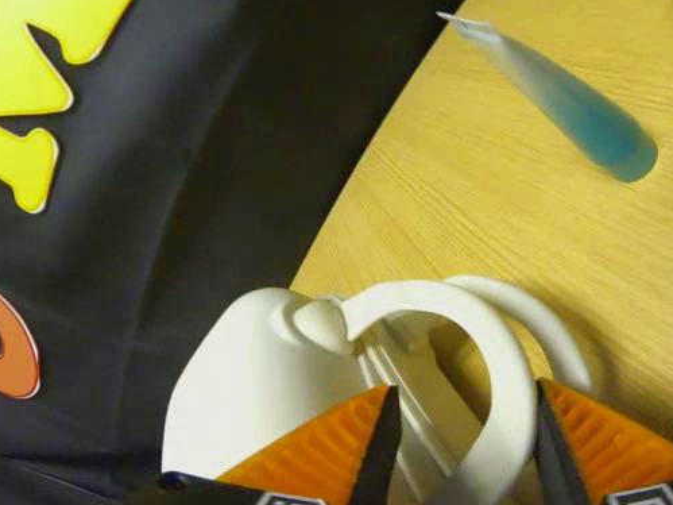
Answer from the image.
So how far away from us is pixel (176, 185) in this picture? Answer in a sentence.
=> Seen from the camera, pixel (176, 185) lies at a depth of 0.475 metres.
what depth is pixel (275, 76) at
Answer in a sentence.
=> The camera sees pixel (275, 76) at a depth of 0.443 metres.
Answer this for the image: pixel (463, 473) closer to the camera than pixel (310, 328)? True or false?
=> True
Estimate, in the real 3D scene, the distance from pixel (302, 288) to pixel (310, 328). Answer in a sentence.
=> As the crow flies, pixel (302, 288) to pixel (310, 328) is 0.328 metres.
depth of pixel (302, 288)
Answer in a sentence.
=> The depth of pixel (302, 288) is 0.534 metres.
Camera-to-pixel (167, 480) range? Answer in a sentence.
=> The depth of pixel (167, 480) is 0.086 metres.
